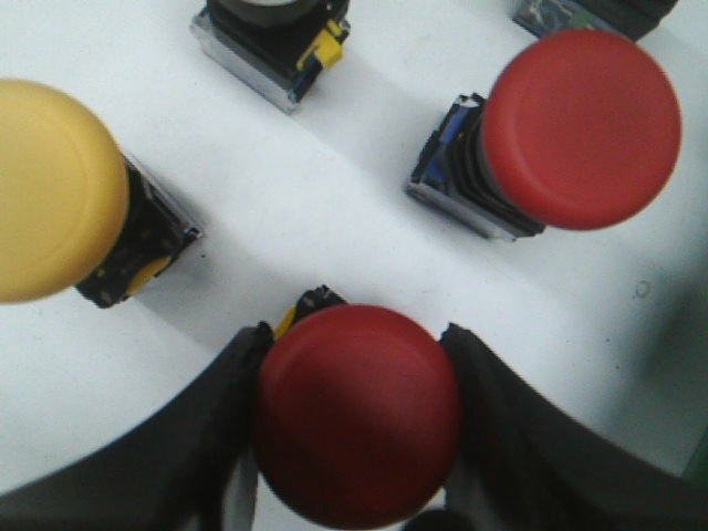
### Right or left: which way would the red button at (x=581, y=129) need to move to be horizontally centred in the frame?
left

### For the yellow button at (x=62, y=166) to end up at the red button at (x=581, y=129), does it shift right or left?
right

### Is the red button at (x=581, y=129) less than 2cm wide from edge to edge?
no

